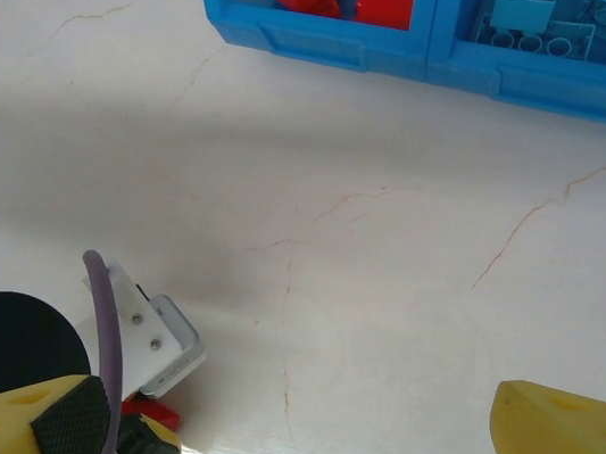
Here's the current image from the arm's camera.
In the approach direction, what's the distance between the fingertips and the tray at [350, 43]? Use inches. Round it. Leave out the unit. 9
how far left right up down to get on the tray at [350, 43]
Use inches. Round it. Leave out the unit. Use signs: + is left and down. (-1, -2)
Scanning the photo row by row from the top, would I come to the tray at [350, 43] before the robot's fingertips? yes
